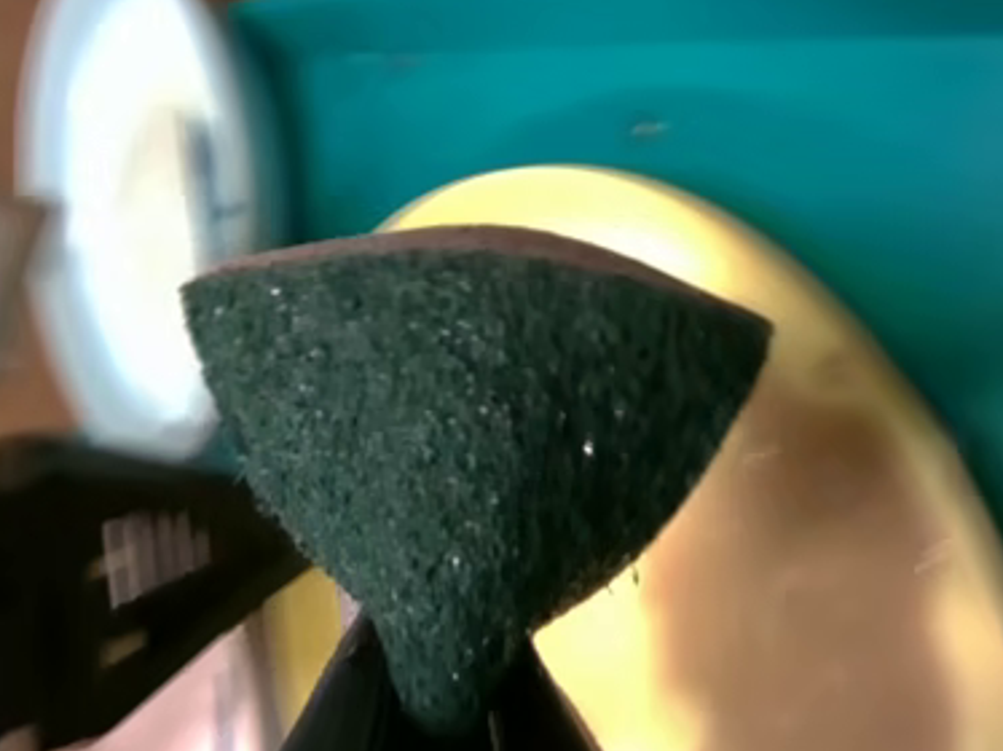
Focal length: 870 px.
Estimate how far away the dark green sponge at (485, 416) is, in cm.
8.0
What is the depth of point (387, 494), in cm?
7.6
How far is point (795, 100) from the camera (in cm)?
14.4
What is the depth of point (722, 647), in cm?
15.3
